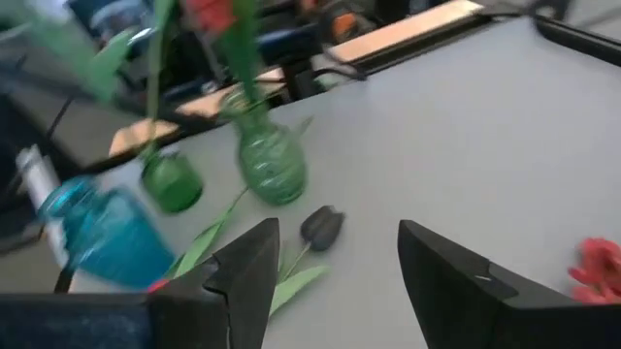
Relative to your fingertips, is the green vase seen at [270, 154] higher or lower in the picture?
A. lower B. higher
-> B. higher
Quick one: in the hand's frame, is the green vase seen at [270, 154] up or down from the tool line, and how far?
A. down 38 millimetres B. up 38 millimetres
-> A. down 38 millimetres
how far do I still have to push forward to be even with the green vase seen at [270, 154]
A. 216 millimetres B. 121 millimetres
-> A. 216 millimetres
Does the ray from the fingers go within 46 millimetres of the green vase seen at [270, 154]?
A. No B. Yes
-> A. No
